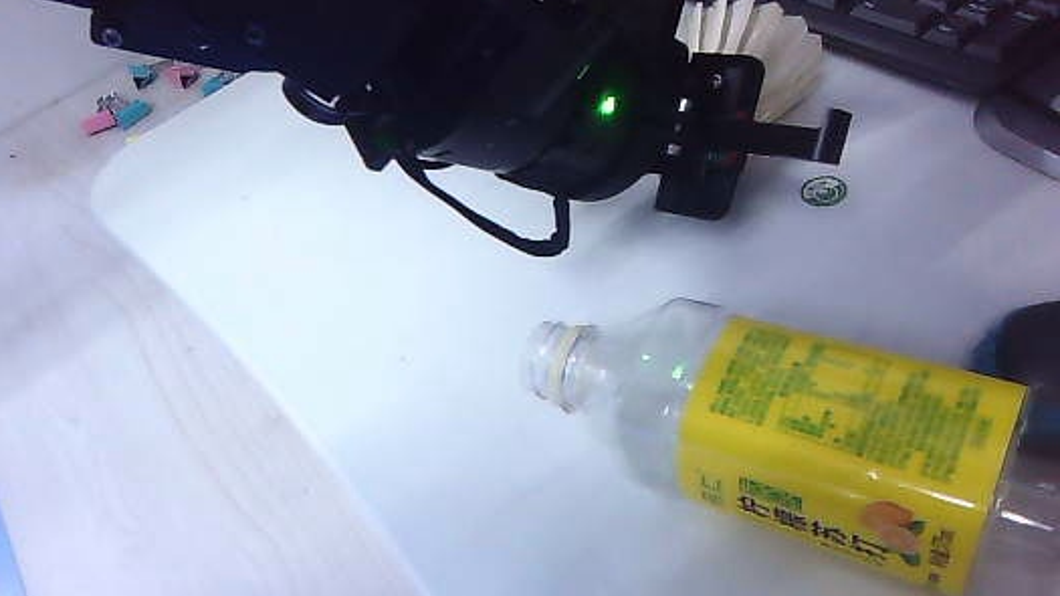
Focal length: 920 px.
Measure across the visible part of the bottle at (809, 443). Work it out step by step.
Real size ≈ 6.2 cm
Opposite edges: (777, 530), (847, 343)
Size in pixels = √((847 − 777)² + (530 − 343)²) = 200 px
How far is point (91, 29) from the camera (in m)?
0.243
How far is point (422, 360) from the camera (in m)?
0.402
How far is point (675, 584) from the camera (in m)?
0.306
